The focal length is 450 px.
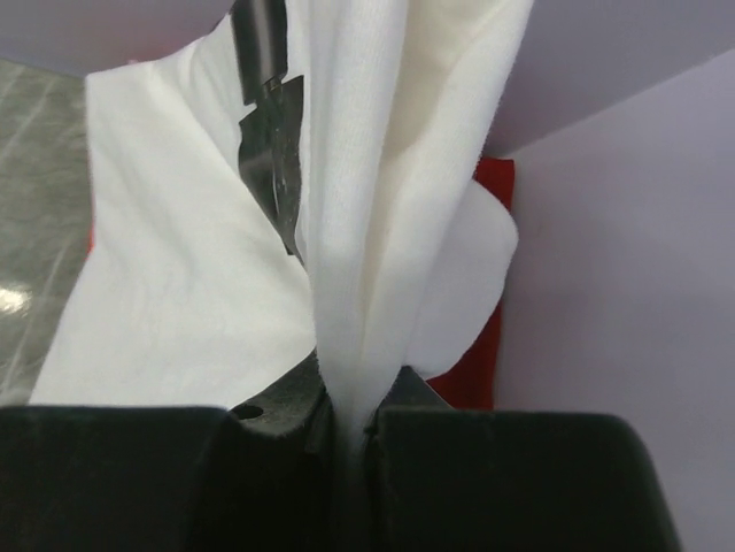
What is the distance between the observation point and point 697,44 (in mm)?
189

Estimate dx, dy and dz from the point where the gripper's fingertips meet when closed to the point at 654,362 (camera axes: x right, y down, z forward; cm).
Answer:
(13.2, 2.2, 5.5)

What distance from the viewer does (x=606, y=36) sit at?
0.622 feet

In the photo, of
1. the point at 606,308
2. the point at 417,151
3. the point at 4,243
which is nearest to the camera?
the point at 417,151

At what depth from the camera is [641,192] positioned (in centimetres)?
22.3

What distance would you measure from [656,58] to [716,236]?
0.276 ft

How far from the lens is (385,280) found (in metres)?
0.090

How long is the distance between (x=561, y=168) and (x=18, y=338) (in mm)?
341

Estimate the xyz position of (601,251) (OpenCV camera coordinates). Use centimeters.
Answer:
(12.1, -1.2, 24.1)

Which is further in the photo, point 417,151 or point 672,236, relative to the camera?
point 672,236

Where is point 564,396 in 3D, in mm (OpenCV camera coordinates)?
(105, 68, 251)

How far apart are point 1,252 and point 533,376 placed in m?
0.326

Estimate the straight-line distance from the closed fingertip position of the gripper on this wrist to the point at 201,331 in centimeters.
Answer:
11.0

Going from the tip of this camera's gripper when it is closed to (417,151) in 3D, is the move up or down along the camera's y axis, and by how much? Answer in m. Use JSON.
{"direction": "up", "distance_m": 0.043}

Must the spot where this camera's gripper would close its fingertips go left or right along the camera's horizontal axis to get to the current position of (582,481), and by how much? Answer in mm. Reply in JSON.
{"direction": "right", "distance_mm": 19}

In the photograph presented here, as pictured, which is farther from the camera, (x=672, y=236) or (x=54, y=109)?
(x=54, y=109)

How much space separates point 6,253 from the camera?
263mm

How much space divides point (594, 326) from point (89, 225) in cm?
30.4

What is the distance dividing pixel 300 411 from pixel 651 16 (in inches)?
7.92

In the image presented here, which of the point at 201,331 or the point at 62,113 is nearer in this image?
the point at 201,331

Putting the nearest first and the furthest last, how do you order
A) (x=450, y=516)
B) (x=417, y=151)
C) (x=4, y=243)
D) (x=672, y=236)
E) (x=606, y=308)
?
(x=450, y=516) < (x=417, y=151) < (x=672, y=236) < (x=606, y=308) < (x=4, y=243)

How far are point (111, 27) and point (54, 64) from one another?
0.256ft

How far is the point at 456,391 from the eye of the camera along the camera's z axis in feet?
0.990

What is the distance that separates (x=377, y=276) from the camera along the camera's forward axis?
90mm

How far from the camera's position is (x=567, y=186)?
0.271m

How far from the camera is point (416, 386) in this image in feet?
0.293

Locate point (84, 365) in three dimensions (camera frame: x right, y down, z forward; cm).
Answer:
(-15.5, 4.9, 23.7)
